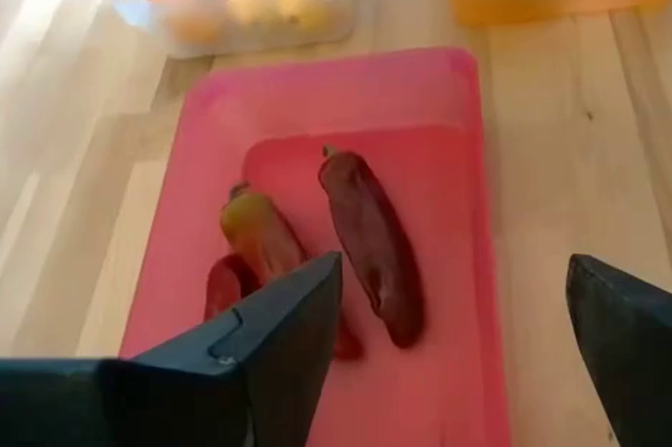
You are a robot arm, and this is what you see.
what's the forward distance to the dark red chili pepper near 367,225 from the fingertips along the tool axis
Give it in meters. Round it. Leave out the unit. 0.16
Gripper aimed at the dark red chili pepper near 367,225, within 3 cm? no
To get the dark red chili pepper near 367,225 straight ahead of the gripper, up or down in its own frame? down
